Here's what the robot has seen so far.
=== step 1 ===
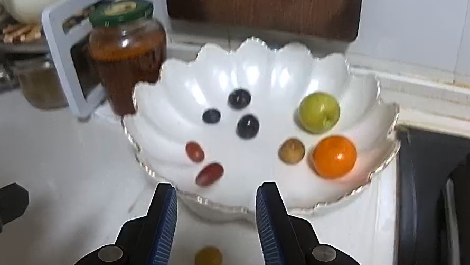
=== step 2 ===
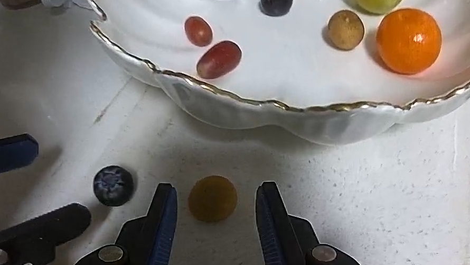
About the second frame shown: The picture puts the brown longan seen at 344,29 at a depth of 7.9 inches.
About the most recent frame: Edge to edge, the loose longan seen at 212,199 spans 0.9 inches.
